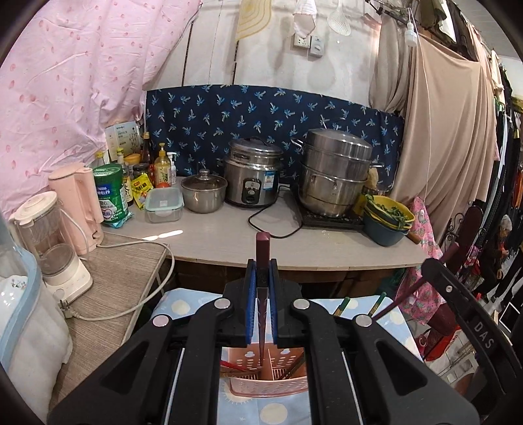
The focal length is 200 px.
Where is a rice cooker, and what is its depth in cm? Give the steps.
Location: (253, 162)
Edge pixels: (225, 170), (278, 173)
Size in the image = √((278 − 225)² + (173 − 170)²) = 53 px
Physical size ≈ 21.8 cm
Distance = focal length × physical size ÷ size in the image = 200 × 21.8 ÷ 53 = 82.3 cm
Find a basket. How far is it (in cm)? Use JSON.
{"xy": [260, 384], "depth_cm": 20.2}
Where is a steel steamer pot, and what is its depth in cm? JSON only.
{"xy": [336, 160], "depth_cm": 65.2}
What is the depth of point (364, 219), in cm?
77.3
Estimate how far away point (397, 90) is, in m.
0.782
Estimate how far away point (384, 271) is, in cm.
79.1
